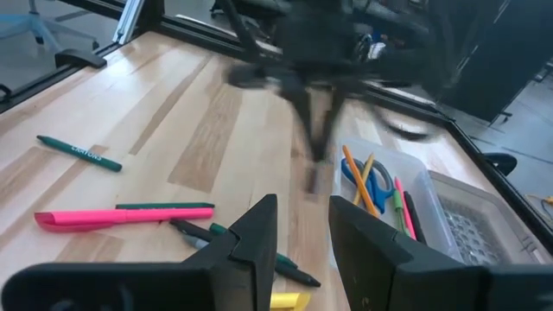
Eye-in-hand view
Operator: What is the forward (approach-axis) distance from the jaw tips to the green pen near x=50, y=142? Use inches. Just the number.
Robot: 6.6
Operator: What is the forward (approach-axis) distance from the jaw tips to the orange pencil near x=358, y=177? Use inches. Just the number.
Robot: 9.0
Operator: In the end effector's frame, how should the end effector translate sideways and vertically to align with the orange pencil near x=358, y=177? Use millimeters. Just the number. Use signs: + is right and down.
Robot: [90, 93]
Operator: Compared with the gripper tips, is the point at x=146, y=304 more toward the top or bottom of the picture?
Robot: bottom
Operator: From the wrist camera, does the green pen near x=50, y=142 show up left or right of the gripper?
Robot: left
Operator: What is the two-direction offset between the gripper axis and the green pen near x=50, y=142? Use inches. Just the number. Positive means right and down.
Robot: [-9.4, 1.1]
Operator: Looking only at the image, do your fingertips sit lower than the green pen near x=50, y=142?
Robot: yes
